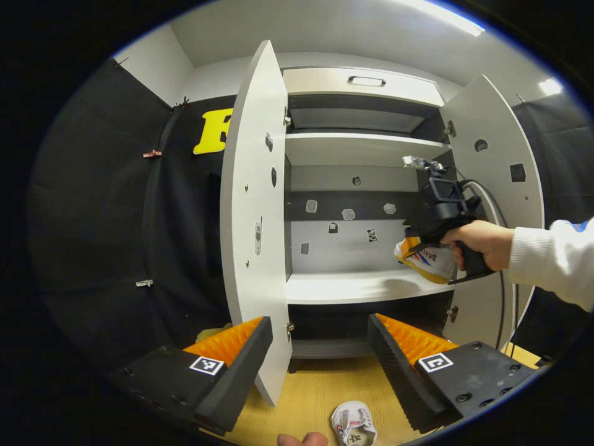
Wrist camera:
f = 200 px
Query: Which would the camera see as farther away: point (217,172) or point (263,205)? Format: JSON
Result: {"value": "point (217,172)"}
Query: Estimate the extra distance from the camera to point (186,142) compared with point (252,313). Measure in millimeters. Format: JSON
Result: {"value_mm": 654}
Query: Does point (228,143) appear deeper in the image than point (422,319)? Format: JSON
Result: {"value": false}
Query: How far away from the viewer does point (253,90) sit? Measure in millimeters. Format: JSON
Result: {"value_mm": 201}
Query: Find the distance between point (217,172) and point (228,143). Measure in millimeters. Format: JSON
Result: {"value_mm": 789}
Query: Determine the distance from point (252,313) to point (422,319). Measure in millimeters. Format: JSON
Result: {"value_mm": 586}
